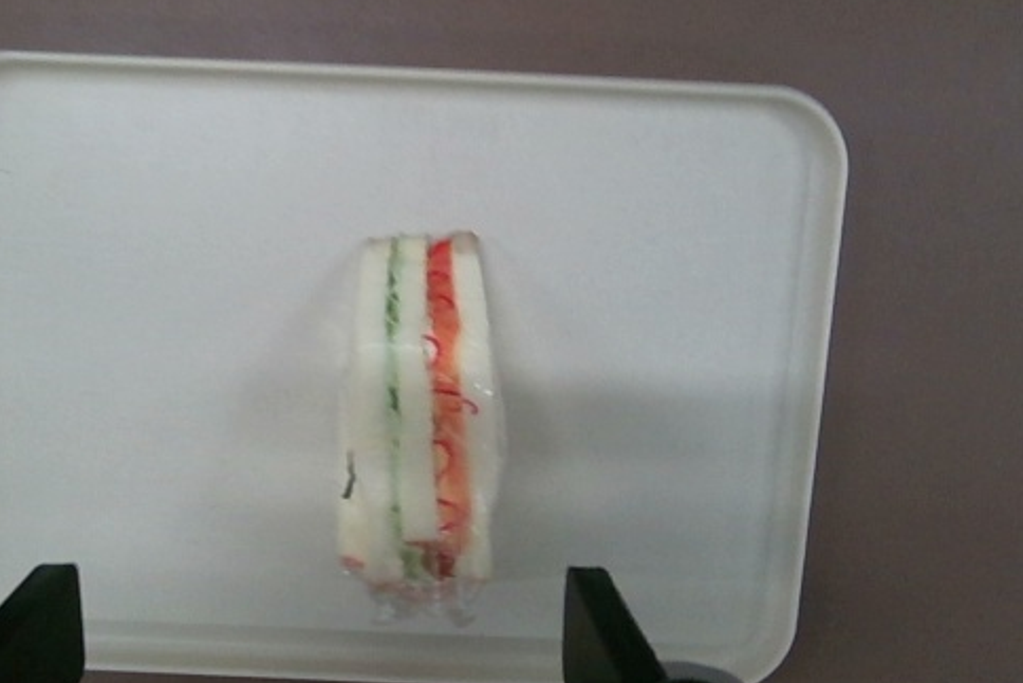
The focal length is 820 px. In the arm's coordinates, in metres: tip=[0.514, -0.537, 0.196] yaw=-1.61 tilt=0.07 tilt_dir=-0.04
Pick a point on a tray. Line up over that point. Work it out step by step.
Tray: pixel (134, 328)
Going straight down, the gripper lands at: (354, 426)
Gap right in the image ≈ -0.097 m
Gap up in the image ≈ 0.029 m
Image right, in the arm's axes = (cos(yaw), sin(yaw)) = (cos(-1.61), sin(-1.61)) = (-0.039, -0.999)
Image up, in the arm's axes = (-sin(yaw), cos(yaw)) = (0.999, -0.039)
Move = gap right * image right + gap up * image up = -0.097 * (-0.039, -0.999) + 0.029 * (0.999, -0.039) = (0.033, 0.096) m
Target = tip + move = (0.514, -0.537) + (0.033, 0.096) = (0.547, -0.441) m
Distance to move = sqrt(0.033^2 + 0.096^2) = 0.102 m
Lined up to begin with (within 0.02 m)? 0.102 >= 0.02, so no
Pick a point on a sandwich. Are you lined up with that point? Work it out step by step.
Sandwich: pixel (425, 419)
Going straight down, the gripper lands at: (354, 426)
Gap right in the image ≈ 0.025 m
Gap up in the image ≈ 0.004 m
Image right, in the arm's axes = (cos(yaw), sin(yaw)) = (cos(-1.61), sin(-1.61)) = (-0.039, -0.999)
Image up, in the arm's axes = (-sin(yaw), cos(yaw)) = (0.999, -0.039)
Move = gap right * image right + gap up * image up = 0.025 * (-0.039, -0.999) + 0.004 * (0.999, -0.039) = (0.003, -0.025) m
Target = tip + move = (0.514, -0.537) + (0.003, -0.025) = (0.517, -0.562) m
Distance to move = sqrt(0.003^2 + (-0.025)^2) = 0.025 m
Lined up (within 0.02 m)? 0.025 >= 0.02, so no
